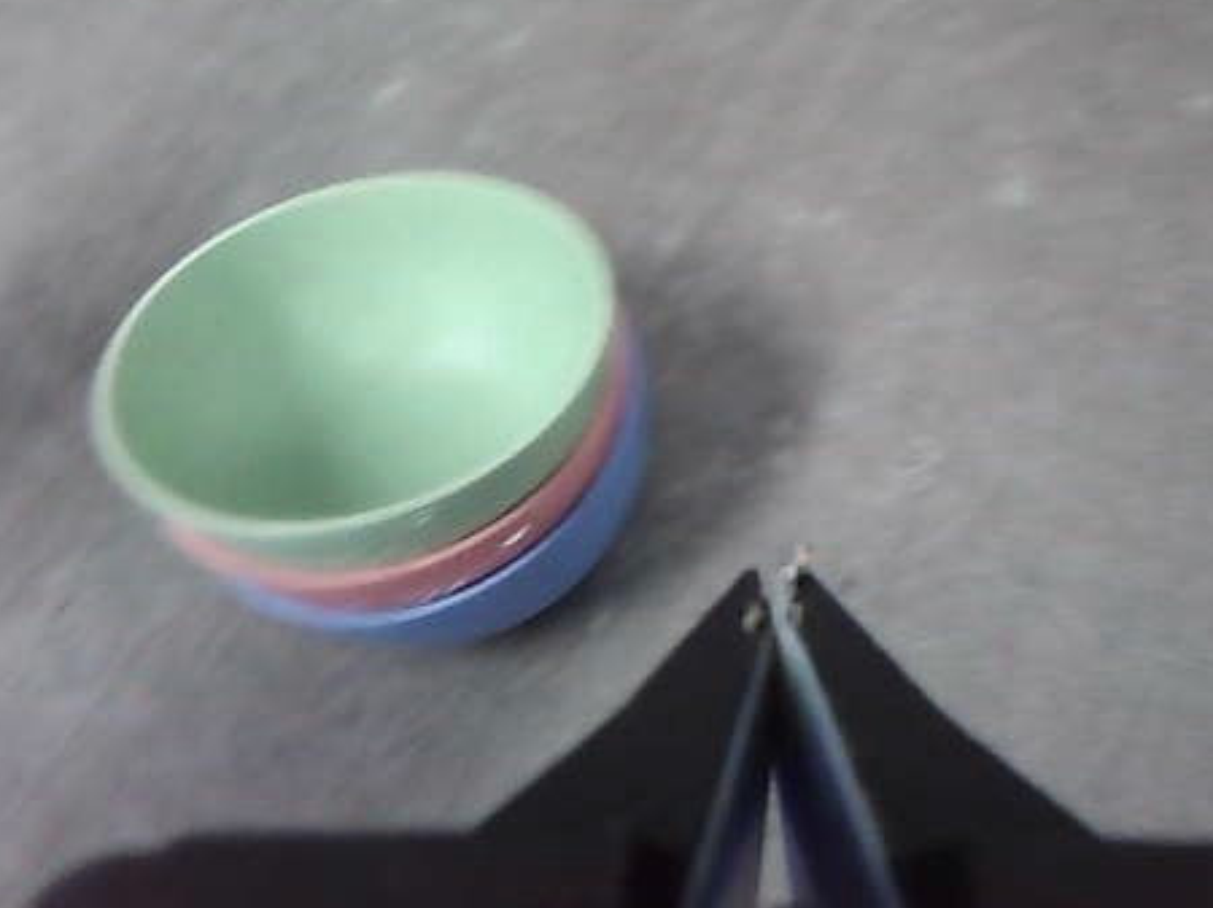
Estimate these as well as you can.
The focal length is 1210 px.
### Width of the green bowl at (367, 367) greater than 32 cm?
No.

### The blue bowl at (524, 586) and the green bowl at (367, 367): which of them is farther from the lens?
The green bowl.

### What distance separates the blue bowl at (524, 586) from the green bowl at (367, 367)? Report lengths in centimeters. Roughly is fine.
Approx. 12 cm.

